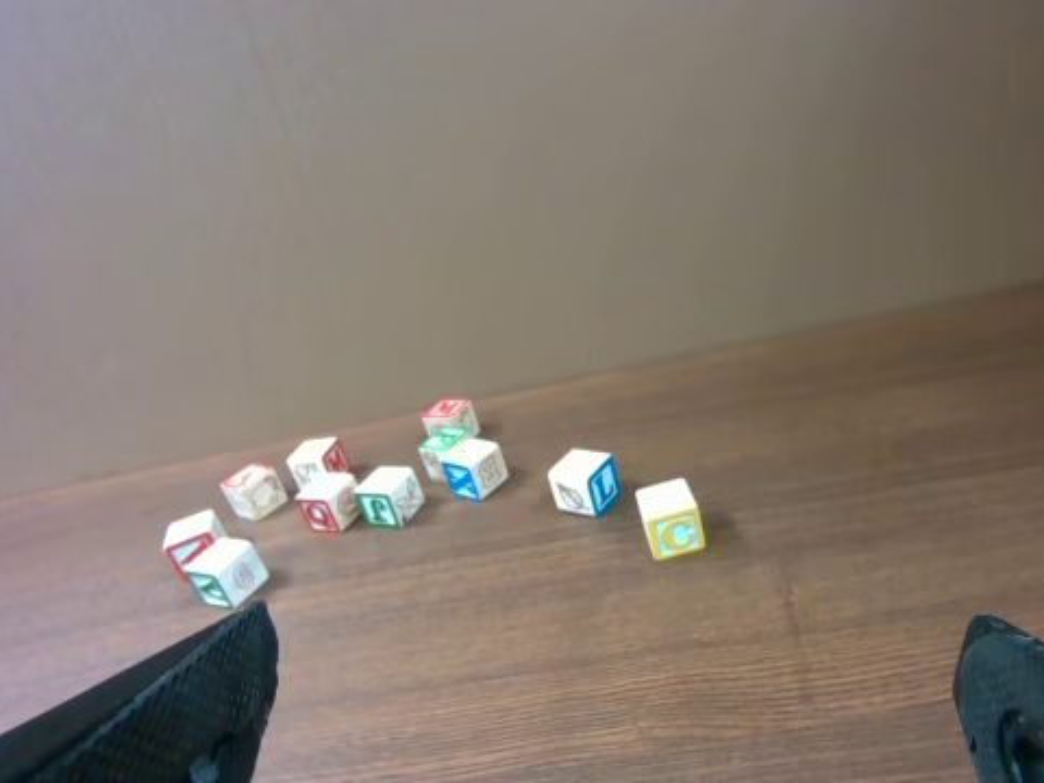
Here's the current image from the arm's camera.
If this photo were mirrored horizontally, would the numbered cube near (583, 477) appear to the left or right of the green-faced cube near (390, 496)?
left
Would pushing the green-faced cube near (390, 496) to the right, as seen from the camera, move it toward the numbered cube near (583, 477)?
yes
